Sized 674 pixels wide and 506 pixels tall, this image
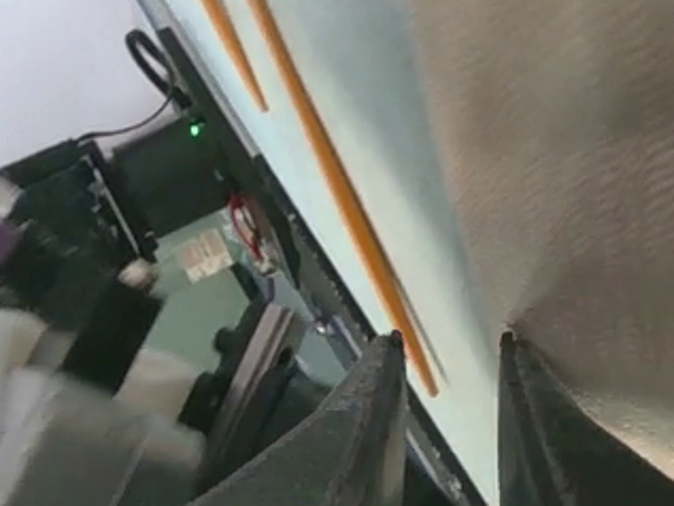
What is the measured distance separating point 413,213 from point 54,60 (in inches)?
27.59

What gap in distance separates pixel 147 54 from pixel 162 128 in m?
0.068

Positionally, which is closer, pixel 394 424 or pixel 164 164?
pixel 394 424

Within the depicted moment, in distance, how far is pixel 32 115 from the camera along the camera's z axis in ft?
2.969

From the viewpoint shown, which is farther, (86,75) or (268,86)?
(86,75)

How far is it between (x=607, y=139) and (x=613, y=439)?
0.039 meters

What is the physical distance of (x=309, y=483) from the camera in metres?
0.087

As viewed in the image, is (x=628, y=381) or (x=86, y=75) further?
(x=86, y=75)

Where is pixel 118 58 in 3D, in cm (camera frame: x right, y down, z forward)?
(-20.3, -18.5, 90.1)

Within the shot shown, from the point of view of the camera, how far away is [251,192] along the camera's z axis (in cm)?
54.5

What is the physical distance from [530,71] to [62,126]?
2.828ft

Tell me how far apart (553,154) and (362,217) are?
0.611 ft

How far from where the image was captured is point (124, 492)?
13.0cm

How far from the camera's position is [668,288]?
11.7 cm

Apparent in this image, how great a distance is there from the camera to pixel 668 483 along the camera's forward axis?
0.277 ft

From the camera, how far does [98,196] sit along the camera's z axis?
563 mm

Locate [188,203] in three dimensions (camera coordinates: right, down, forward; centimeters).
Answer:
(-8.8, -3.1, 57.8)

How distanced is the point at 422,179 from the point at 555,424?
0.130 m

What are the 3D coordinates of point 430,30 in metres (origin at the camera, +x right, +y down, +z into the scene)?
(0.015, -0.035, 0.144)

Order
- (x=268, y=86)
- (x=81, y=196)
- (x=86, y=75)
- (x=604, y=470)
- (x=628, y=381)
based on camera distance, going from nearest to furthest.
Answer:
1. (x=604, y=470)
2. (x=628, y=381)
3. (x=268, y=86)
4. (x=81, y=196)
5. (x=86, y=75)

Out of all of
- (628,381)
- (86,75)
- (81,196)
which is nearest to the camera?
(628,381)

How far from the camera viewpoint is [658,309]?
0.121m

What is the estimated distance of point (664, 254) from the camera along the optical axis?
0.372 feet
